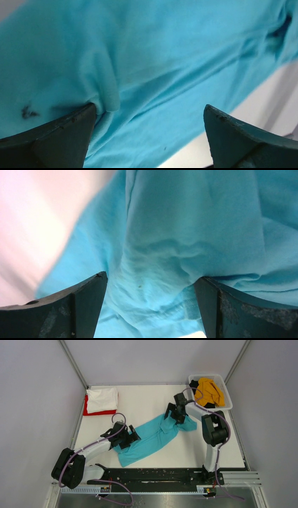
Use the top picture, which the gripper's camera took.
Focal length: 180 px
How much space is there between your fingertips and the cloth @ column 156, row 65? [centimetres] Number only. 4.0
